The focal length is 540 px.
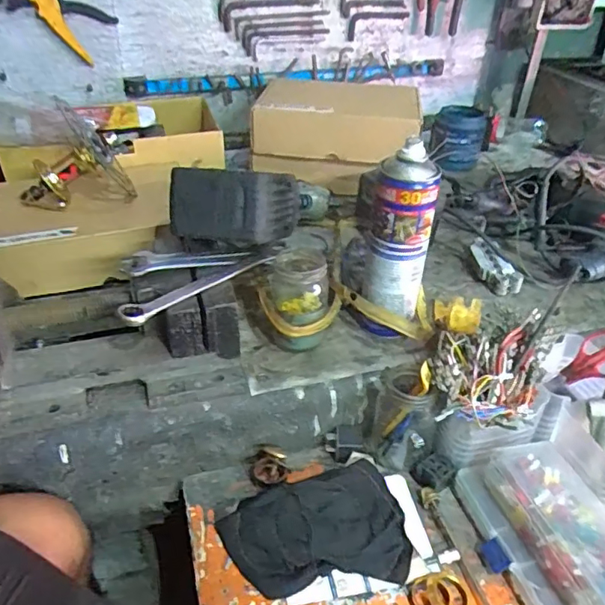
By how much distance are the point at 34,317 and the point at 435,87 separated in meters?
0.955

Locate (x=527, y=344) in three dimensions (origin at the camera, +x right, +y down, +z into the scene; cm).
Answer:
(22.8, 4.2, 54.7)

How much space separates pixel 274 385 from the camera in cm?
57.0

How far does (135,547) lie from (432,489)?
336 mm

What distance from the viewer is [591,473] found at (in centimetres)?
50.7

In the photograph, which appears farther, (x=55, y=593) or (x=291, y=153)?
(x=291, y=153)

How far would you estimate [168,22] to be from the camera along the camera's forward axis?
3.103 feet

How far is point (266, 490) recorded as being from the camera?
0.525 m

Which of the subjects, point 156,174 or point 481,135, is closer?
point 156,174

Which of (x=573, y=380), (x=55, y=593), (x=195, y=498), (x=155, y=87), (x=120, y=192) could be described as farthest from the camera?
(x=155, y=87)

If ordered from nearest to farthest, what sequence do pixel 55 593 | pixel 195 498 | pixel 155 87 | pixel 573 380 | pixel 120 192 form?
pixel 55 593
pixel 195 498
pixel 573 380
pixel 120 192
pixel 155 87

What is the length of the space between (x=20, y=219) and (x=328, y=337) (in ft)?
1.481

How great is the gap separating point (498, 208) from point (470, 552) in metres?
0.519

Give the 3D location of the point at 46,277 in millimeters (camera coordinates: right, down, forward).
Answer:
(-316, -31, 664)

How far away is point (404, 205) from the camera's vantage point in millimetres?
535

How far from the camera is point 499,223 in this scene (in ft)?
2.809

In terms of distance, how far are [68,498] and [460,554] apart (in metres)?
0.375

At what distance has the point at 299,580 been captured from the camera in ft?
1.530

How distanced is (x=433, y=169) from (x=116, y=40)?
675 millimetres

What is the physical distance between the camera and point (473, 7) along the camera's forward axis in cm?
108.3

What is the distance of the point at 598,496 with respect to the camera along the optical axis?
50.4 centimetres

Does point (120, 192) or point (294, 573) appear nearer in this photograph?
point (294, 573)

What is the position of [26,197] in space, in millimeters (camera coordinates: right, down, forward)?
(-369, -141, 721)
